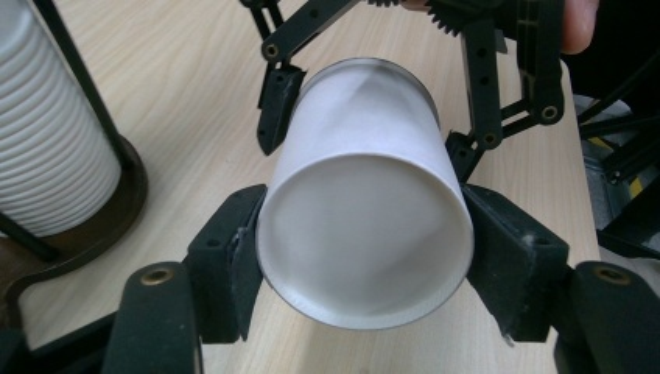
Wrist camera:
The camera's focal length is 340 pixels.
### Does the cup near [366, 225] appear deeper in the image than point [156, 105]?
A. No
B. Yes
A. No

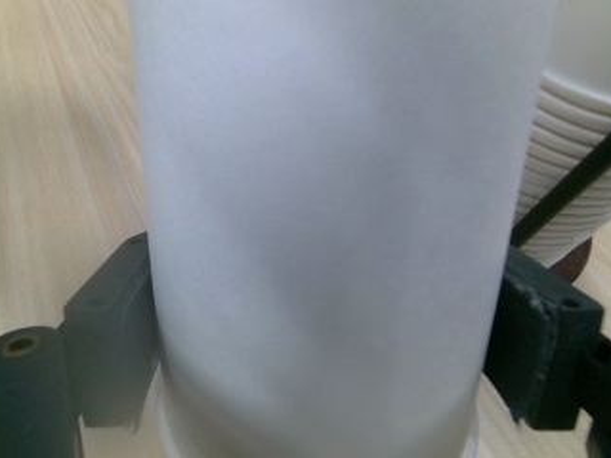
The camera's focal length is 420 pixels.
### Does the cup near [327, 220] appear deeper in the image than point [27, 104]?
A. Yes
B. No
B. No

